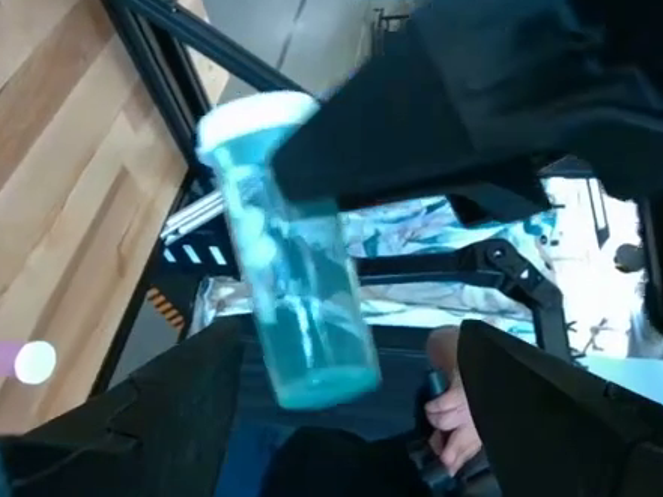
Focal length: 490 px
* **the point at (316,21) range from camera:** 3.417 metres
* **measured depth of the point at (59,62):** 0.391 metres
* **closer: the point at (215,84) or the point at (340,120):** the point at (340,120)
* **the point at (576,413) depth:** 0.069 metres
* **the point at (508,179) depth (from camera):** 0.140 metres
